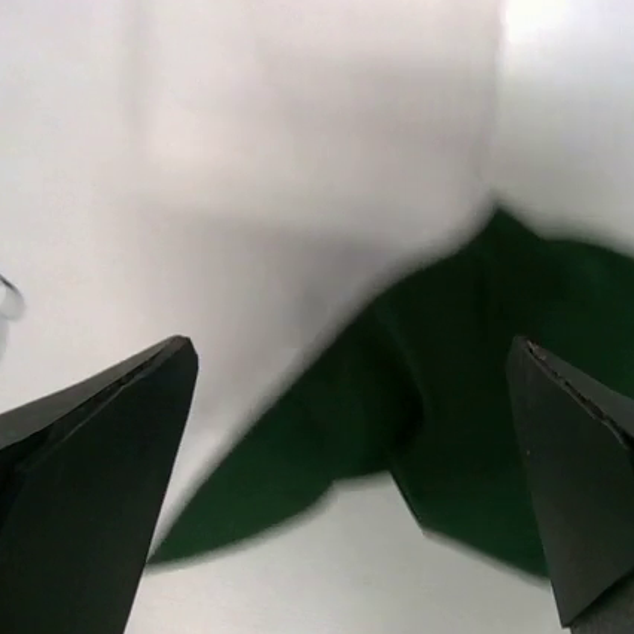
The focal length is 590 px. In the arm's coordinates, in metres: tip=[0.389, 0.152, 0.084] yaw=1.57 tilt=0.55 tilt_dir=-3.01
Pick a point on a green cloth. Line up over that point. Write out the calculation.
Green cloth: at (402, 399)
Spot straight below the gripper: (373, 266)
Gap right in the image ≈ 0.012 m
Gap up in the image ≈ -0.055 m
Image right, in the arm's axes = (cos(yaw), sin(yaw)) = (cos(1.57), sin(1.57)) = (0.001, 1.000)
Image up, in the arm's axes = (-sin(yaw), cos(yaw)) = (-1.000, 0.001)
Move = gap right × image right + gap up × image up = 0.012 × (0.001, 1.000) + (-0.055) × (-1.000, 0.001) = (0.055, 0.012) m
Goal = tip + move = (0.389, 0.152) + (0.055, 0.012) = (0.444, 0.164) m
Distance to move = √(0.055² + 0.012²) = 0.056 m
Lined up before moving (within 0.02 m)? 0.056 ≥ 0.02, so no
